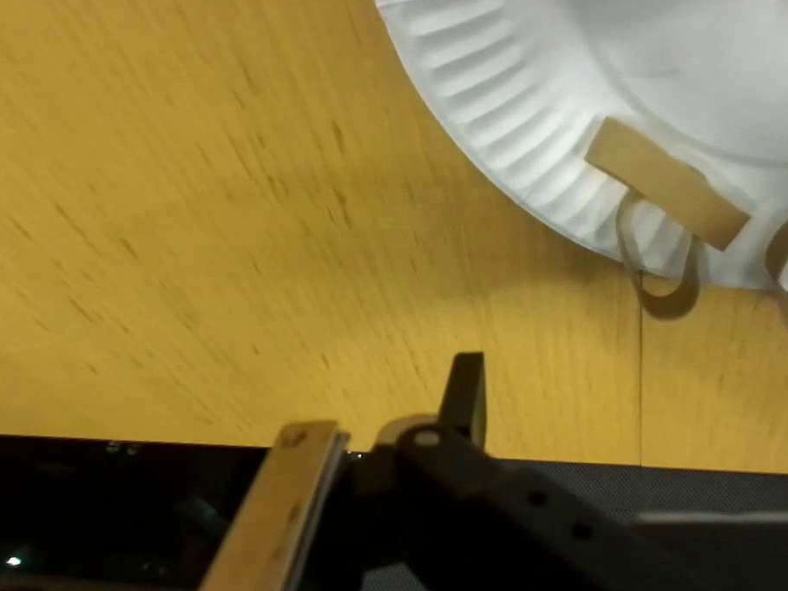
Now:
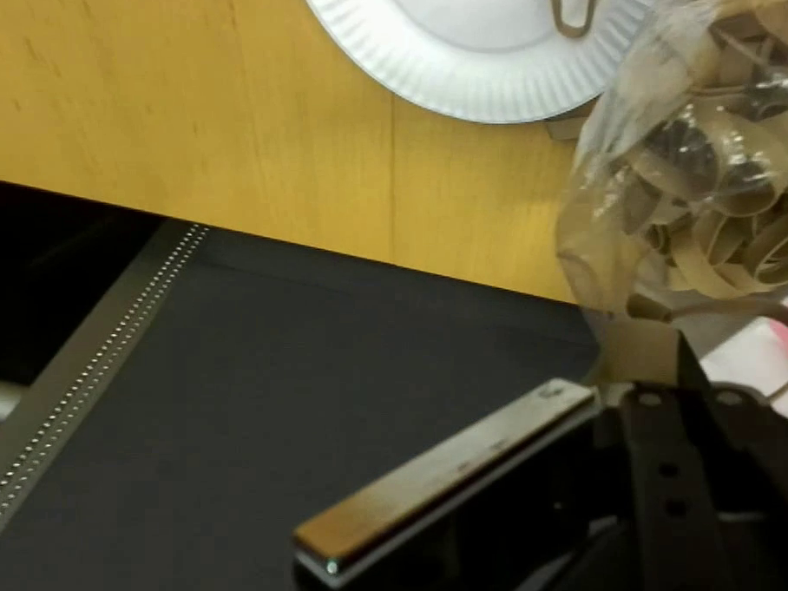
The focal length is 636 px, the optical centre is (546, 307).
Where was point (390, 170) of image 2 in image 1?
[613, 360]
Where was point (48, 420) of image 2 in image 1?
out of view
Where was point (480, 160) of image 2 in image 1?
[780, 331]
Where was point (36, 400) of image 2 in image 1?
out of view
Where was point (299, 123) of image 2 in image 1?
[463, 323]
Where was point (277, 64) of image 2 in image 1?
[417, 255]
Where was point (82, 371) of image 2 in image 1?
out of view
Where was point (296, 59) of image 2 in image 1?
[447, 243]
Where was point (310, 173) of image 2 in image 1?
[486, 376]
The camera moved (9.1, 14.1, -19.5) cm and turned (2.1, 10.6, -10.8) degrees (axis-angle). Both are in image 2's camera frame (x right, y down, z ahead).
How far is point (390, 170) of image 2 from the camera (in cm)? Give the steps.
Match in image 1: (613, 360)
Lens distortion: small
Without the rotation = (613, 360) rotated by (-2.1, -10.6, 10.8) degrees = (482, 384)
Disparity in y = 384 - 170 = 214 px
Pixels from centre = 384 - 307 = 77 px
Depth = (focal length * move down - pixels from centre * move ahead) / disparity = (636 * 14.1 - 77 * (-19.5)) / 214 = (8967.6 - (-1501.5)) / 214 = 10469.1 / 214 = 48.9 cm
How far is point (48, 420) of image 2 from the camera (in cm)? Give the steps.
Match in image 1: out of view, so can't triangulate
Estimated depth: about 49.0 cm
